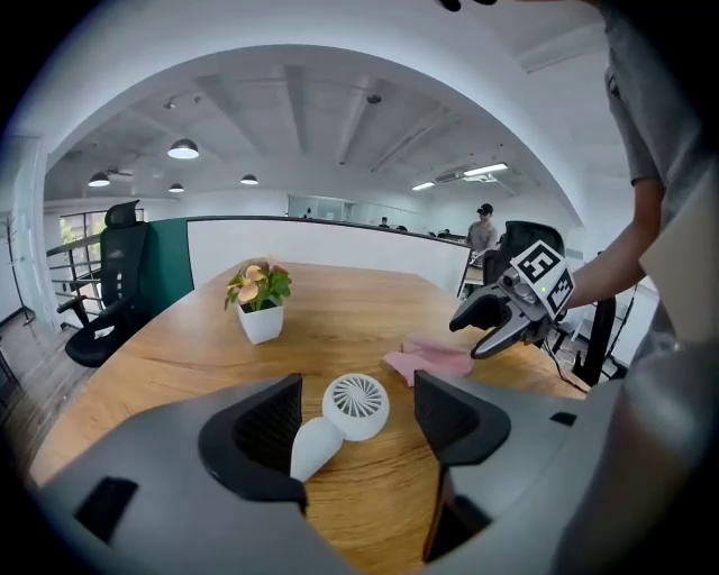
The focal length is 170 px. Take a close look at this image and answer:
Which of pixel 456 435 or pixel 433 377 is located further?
pixel 433 377

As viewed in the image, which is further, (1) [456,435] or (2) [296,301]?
(2) [296,301]

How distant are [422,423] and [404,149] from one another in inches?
206.16

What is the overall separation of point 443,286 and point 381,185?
5654 mm

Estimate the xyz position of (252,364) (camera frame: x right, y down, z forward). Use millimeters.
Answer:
(-163, 114, 222)

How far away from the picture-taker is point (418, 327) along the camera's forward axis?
411mm

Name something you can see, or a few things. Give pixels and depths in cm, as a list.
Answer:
- fan [354, 407]: 15.0 cm

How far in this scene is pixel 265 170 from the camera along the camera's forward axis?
4450mm

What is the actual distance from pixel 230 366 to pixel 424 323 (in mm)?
429

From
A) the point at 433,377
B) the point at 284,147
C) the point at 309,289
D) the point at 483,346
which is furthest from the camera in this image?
the point at 284,147

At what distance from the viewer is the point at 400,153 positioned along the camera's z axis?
377.9 centimetres

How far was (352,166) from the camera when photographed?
504.3 cm

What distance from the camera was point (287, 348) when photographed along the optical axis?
0.272 metres

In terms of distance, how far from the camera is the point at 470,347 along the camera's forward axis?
342 millimetres

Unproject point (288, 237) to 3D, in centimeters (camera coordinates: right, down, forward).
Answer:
(-37.5, -28.1, 83.9)

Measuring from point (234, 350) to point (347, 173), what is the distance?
6369 mm

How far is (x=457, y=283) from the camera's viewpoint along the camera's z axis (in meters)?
1.187

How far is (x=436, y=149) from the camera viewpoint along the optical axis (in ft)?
10.843
